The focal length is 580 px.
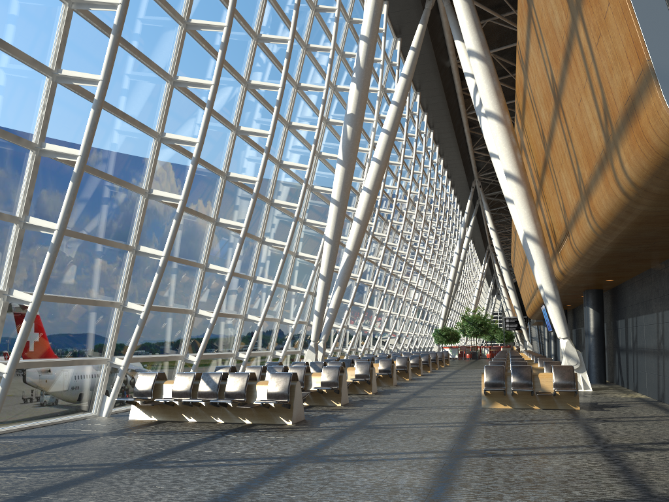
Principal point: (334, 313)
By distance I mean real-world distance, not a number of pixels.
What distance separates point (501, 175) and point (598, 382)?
7315 mm

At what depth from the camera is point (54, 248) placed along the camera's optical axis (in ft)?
27.5

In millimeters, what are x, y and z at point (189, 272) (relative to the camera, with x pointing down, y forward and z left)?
(-942, 13342, 3352)

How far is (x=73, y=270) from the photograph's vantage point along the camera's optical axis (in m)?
9.90

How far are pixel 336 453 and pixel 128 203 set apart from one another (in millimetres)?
6583

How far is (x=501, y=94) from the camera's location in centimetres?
1528

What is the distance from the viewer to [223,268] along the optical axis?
13.6 meters

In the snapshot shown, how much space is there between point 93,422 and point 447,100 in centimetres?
2611

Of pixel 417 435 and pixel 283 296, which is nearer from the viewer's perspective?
pixel 417 435

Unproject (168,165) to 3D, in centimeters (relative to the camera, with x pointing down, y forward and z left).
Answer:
(-301, 1169, 338)

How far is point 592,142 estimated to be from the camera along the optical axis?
801 cm

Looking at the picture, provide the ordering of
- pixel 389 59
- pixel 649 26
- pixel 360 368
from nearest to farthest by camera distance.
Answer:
pixel 649 26 < pixel 360 368 < pixel 389 59

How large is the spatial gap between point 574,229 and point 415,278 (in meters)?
29.9

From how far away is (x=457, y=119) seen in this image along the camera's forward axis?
33.9 m

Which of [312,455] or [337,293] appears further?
[337,293]

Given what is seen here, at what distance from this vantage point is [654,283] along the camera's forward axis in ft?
42.7

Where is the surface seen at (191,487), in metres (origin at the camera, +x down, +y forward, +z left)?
(1.67, 5.50, 1.36)

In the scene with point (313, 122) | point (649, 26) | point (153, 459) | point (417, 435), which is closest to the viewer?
point (649, 26)

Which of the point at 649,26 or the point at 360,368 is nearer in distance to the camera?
the point at 649,26

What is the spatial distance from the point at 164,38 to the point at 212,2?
71.2 inches

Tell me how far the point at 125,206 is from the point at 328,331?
9333 millimetres

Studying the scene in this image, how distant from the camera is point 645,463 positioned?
20.9 ft

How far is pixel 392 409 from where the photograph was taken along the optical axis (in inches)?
468
